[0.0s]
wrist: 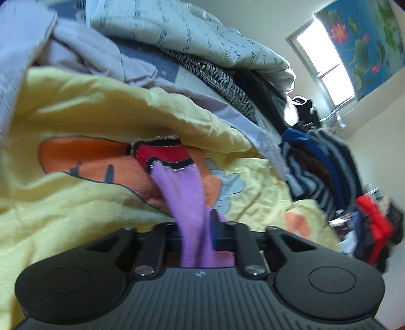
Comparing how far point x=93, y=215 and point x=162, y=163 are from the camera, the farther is point x=162, y=163.
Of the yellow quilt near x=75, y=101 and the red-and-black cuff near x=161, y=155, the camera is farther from the red-and-black cuff.
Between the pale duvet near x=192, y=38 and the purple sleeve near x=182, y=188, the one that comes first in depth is the purple sleeve.
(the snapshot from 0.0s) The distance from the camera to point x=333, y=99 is 1687 millimeters.
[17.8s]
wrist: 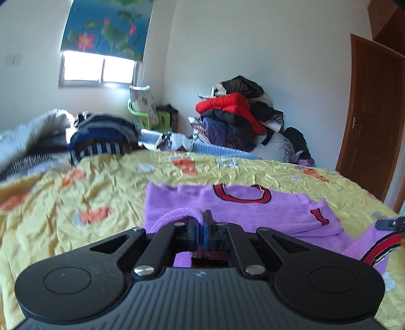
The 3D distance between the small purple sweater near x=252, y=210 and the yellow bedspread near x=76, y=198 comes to 416 millimeters.
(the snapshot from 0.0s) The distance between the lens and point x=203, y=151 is 233 millimeters.
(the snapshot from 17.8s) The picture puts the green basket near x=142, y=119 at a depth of 2051 millimeters.
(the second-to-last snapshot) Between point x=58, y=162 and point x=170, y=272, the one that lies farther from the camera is point x=58, y=162.
